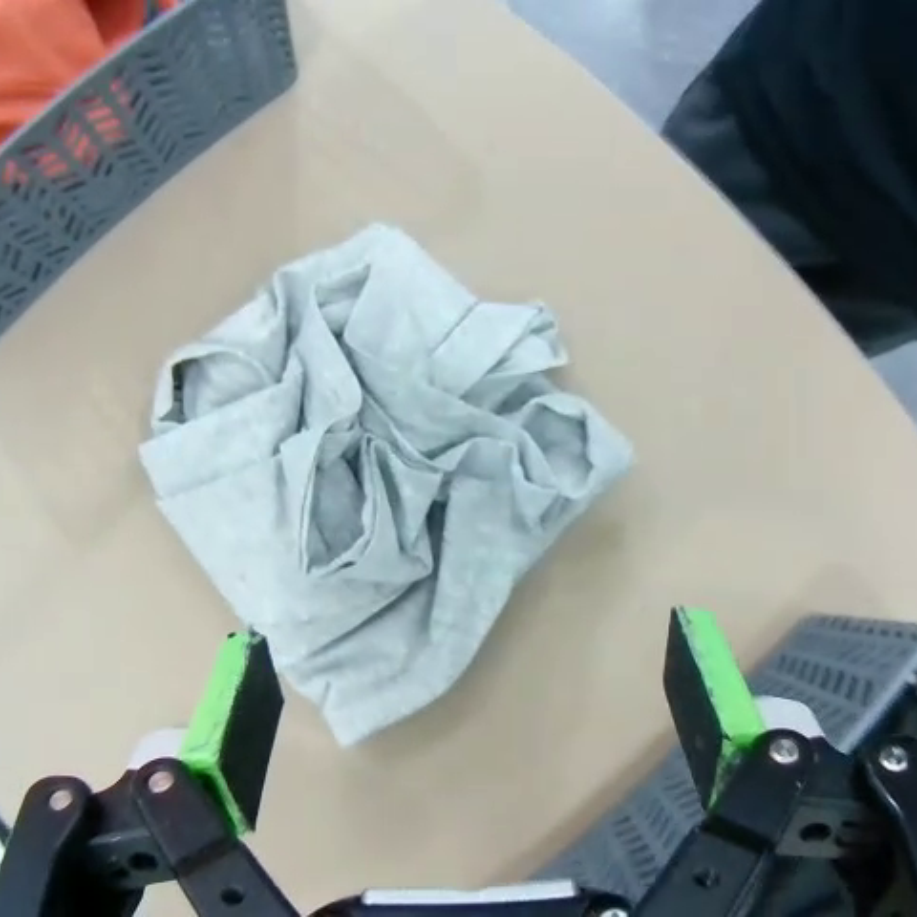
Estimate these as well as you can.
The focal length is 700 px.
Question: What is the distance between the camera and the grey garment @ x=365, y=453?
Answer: approx. 30.6cm

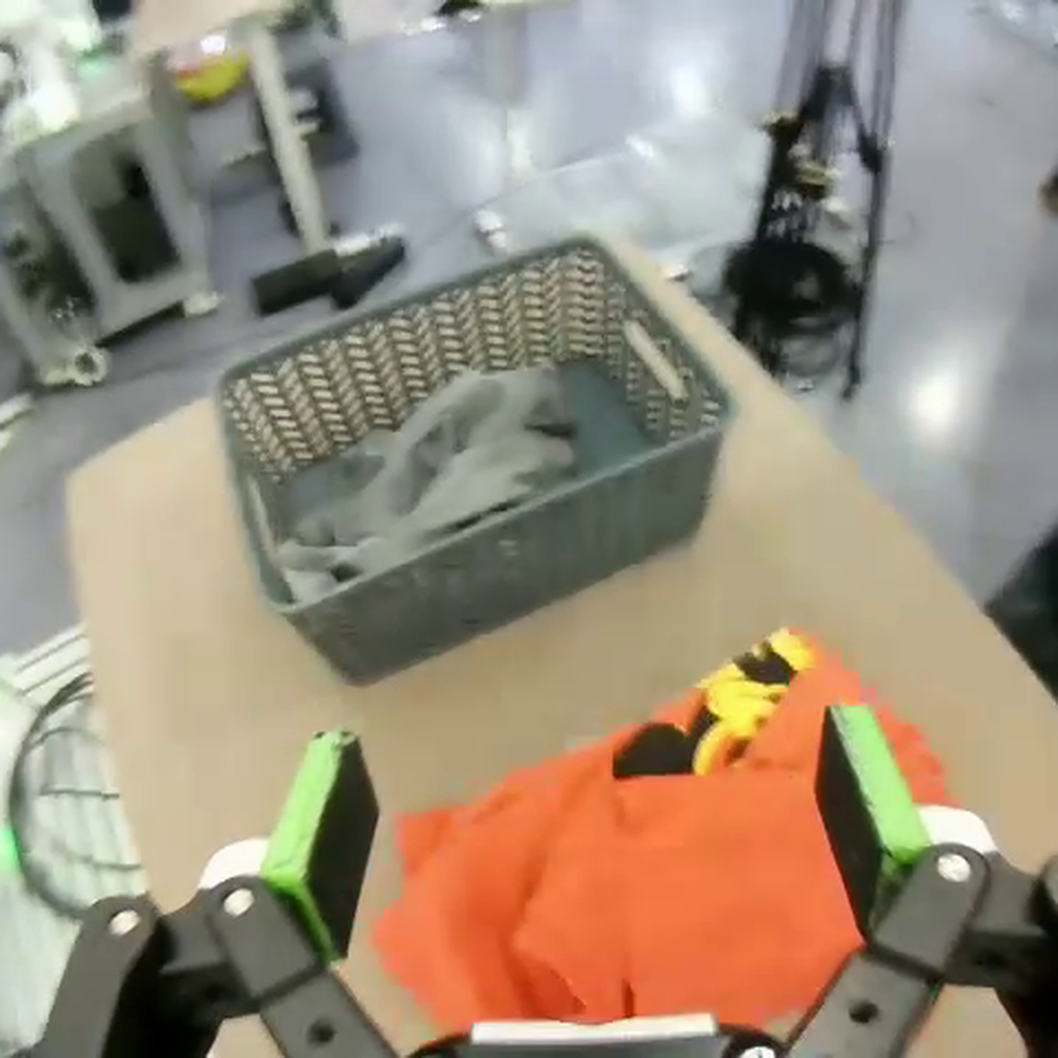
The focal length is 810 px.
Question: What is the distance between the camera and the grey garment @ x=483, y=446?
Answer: approx. 52.1cm

